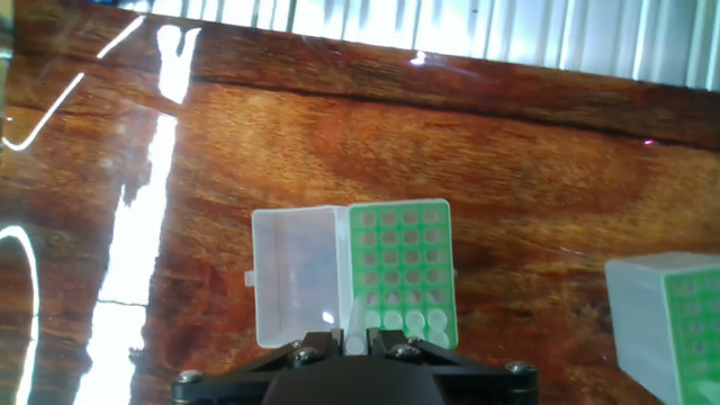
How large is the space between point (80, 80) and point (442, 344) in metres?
0.485

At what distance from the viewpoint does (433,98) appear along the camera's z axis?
56.0 centimetres

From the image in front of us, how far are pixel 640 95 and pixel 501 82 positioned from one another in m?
0.150

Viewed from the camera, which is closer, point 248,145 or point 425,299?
point 425,299

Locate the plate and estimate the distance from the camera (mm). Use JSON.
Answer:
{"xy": [401, 261], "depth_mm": 422}

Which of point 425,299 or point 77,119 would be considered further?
point 77,119

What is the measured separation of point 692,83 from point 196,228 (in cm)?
56.5

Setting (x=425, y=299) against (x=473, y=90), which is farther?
(x=473, y=90)

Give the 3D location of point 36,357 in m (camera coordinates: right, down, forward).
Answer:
(-0.364, 0.178, 0.568)

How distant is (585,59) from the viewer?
557mm

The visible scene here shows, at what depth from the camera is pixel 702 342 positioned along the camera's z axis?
1.368 ft

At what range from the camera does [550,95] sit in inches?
21.89

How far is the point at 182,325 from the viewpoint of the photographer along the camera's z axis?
564 millimetres

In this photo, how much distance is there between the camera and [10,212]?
1.877 feet

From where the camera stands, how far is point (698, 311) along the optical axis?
16.44 inches

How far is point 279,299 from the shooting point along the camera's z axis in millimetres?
507

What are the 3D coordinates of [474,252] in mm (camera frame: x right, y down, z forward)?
(121, 60, 556)

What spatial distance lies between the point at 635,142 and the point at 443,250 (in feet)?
0.922
